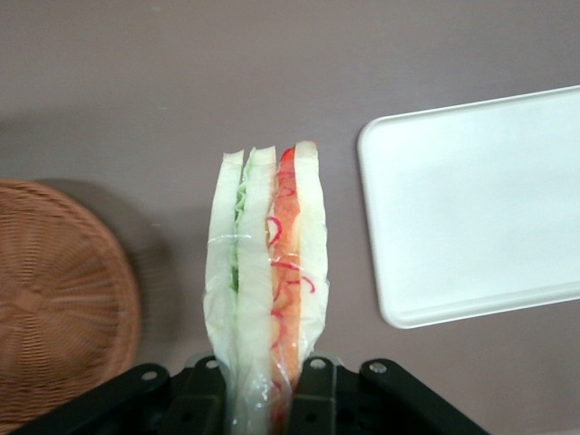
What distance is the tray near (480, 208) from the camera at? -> 0.439 meters.
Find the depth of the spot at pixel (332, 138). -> 0.428 meters.
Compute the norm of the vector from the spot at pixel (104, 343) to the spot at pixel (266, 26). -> 0.431 meters.
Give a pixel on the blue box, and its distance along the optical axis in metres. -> I can't tell, because I don't see any blue box.
